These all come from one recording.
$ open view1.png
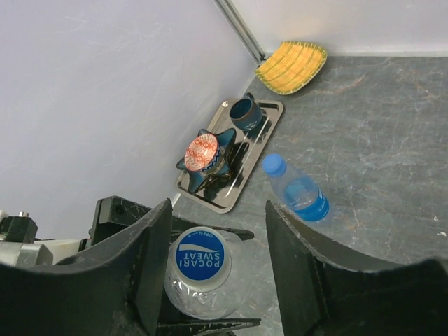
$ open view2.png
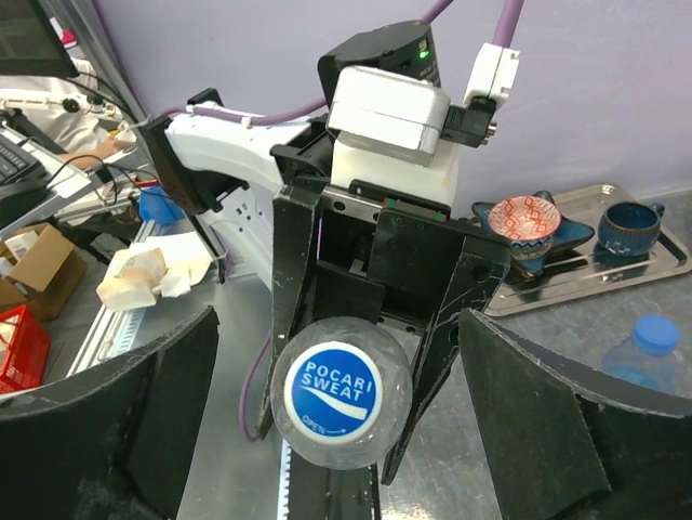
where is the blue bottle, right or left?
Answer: Right
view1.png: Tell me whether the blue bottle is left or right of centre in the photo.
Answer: Right
